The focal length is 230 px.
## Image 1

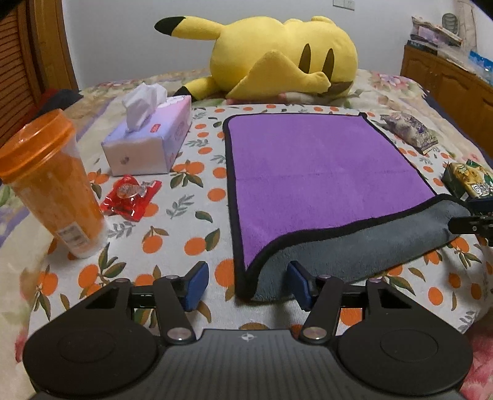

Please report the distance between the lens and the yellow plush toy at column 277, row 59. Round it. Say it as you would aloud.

Fifteen inches.

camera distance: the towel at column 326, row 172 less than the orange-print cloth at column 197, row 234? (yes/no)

No.

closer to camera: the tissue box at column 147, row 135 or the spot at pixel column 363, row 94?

The tissue box at column 147, row 135.

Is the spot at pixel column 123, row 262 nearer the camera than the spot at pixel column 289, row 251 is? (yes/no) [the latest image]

No.

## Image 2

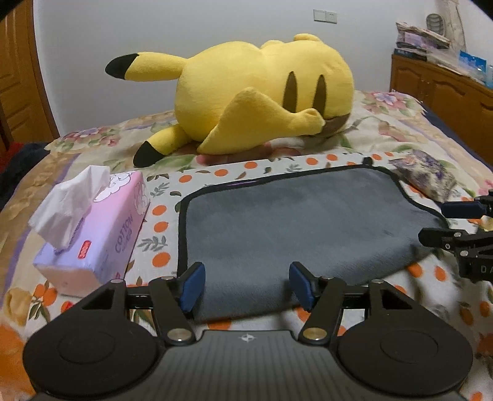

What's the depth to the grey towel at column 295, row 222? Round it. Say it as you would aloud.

Ten inches.

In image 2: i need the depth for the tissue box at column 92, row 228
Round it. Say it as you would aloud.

Seven inches.

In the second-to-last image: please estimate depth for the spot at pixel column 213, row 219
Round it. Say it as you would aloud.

Nine inches.

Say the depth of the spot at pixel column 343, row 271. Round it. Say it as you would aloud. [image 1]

Seven inches.

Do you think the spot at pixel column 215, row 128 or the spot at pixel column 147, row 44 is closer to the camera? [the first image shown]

The spot at pixel column 215, row 128.

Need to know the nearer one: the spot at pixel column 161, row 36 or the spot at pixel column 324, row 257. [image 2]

The spot at pixel column 324, row 257.

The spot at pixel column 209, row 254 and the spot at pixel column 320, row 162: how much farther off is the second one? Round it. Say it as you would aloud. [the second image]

Six inches.

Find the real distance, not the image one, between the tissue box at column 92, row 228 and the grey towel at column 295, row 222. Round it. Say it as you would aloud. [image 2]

Eight inches.

